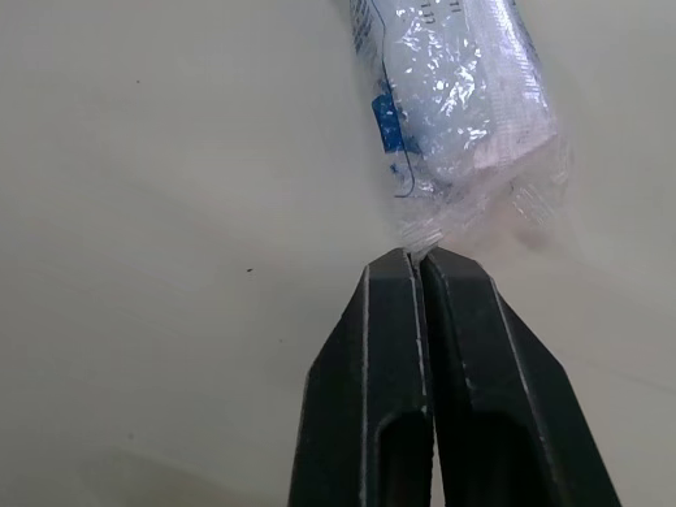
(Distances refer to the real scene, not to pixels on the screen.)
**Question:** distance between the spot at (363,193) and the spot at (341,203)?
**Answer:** ~0.6 cm

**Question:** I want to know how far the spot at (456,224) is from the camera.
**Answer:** ~11.0 cm

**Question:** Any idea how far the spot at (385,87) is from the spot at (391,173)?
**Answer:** ~1.9 cm

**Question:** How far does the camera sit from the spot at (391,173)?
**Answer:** ~11.6 cm

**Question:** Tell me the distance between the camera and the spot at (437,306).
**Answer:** ~7.2 cm

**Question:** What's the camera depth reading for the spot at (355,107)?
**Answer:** ~12.0 cm

